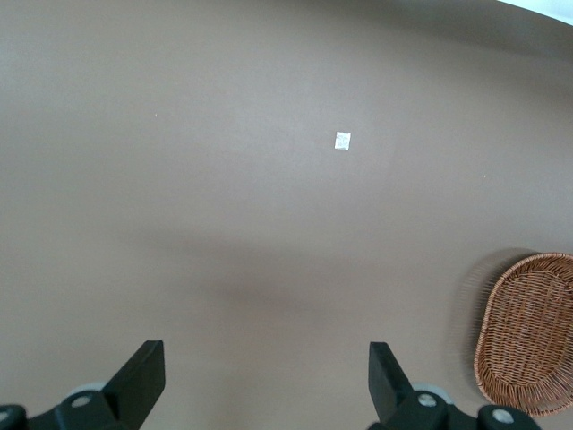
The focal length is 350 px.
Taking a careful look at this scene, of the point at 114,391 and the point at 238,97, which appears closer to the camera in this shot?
the point at 114,391

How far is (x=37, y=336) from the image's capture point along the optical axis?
0.607 metres

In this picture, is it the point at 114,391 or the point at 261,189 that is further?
the point at 261,189

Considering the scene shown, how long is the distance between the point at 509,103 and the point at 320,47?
13.21 inches

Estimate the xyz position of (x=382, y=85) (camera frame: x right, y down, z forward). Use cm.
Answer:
(15.4, -22.1, 56.9)

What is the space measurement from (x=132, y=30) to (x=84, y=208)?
0.297m

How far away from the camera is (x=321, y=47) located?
557mm

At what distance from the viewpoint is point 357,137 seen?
22.83 inches

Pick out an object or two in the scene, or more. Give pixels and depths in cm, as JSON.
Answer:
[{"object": "basket", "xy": [528, 331], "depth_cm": 63.8}]

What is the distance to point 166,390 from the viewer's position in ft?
2.183

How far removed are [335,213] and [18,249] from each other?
54.2cm

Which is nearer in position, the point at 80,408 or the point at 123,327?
the point at 80,408

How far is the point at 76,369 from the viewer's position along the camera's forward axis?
61.6cm

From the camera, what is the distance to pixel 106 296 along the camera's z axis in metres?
0.601

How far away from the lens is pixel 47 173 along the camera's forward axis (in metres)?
0.569

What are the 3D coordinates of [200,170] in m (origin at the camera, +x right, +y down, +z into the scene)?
(-0.147, -0.082, 0.579)

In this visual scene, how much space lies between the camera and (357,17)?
55.2 cm

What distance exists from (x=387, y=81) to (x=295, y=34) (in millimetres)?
168
